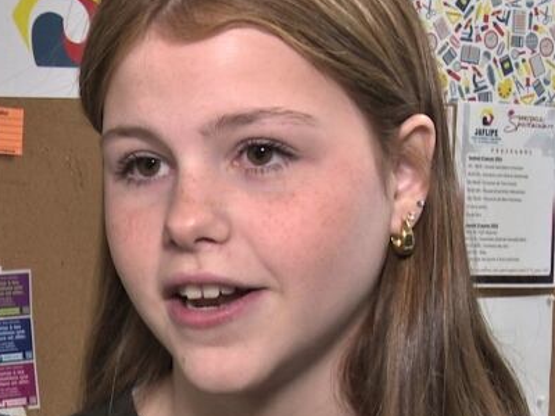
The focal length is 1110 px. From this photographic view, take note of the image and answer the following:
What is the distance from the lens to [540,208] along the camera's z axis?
7.04ft

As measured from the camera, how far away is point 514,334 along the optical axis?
2.12 meters

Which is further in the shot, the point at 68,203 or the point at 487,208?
the point at 487,208

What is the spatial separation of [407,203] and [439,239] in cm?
6

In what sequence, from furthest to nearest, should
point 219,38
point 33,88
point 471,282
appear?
point 33,88 → point 471,282 → point 219,38

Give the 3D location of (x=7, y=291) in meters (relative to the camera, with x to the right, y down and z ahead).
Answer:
(-0.43, 0.13, 1.74)

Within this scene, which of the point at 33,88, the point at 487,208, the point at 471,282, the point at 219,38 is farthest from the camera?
the point at 487,208

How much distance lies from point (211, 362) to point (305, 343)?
0.08 m

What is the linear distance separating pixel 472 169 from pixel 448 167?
112 centimetres

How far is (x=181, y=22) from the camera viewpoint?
0.86 m

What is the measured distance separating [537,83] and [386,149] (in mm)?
1310

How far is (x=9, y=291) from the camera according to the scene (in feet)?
5.71

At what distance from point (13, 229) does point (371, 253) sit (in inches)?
38.1

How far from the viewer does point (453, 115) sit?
2.06 m

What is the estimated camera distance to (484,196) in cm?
211

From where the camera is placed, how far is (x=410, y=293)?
3.20 feet

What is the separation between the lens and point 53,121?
176 cm

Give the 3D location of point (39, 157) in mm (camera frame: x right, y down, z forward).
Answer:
(-380, -81, 1752)

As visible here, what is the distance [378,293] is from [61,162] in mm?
904

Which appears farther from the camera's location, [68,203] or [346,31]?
[68,203]

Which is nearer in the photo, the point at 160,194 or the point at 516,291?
the point at 160,194

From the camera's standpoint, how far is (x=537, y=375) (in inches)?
84.7

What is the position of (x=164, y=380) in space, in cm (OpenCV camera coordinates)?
(-11, 16, 105)
